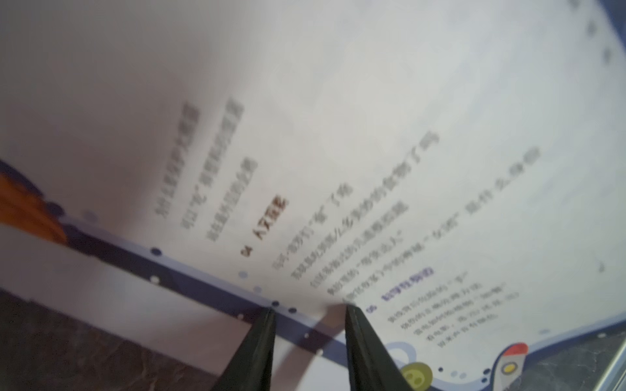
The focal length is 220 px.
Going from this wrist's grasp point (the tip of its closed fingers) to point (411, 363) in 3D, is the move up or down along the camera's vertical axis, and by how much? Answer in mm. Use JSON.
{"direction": "down", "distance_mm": 26}

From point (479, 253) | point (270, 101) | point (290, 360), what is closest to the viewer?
point (270, 101)

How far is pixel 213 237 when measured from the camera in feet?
0.258

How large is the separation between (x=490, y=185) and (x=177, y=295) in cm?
11.5

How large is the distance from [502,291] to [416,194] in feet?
0.195

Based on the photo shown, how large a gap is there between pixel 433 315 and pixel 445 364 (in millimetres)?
37

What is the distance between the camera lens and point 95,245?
79mm

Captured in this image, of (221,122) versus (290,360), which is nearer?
(221,122)

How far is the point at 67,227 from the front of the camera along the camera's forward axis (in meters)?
0.077

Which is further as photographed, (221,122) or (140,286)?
(140,286)

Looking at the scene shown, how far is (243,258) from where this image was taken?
0.082 metres

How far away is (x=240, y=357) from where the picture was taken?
6.7 centimetres

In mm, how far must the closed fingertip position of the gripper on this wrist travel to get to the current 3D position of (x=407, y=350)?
48

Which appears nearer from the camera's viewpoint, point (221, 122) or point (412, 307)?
point (221, 122)

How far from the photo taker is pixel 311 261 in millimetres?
81

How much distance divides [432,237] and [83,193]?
0.386ft

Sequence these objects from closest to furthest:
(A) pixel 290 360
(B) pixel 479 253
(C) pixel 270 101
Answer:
(C) pixel 270 101, (B) pixel 479 253, (A) pixel 290 360

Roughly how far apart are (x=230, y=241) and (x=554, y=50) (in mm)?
103

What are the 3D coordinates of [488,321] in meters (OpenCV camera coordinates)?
(0.077, 0.052, 0.095)

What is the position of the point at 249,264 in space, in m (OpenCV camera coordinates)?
(-0.023, 0.025, 0.083)

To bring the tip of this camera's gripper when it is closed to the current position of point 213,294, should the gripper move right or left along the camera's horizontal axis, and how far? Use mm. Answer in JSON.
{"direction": "left", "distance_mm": 39}

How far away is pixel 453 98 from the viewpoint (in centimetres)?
5.4

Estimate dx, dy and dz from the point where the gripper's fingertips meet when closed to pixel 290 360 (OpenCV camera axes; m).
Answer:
(-0.009, 0.019, 0.002)

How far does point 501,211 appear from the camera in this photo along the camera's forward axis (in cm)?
6.7

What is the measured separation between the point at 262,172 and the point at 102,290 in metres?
0.080

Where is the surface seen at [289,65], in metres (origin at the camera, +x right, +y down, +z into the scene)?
(-0.005, -0.029, 0.052)

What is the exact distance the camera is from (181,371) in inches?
3.75
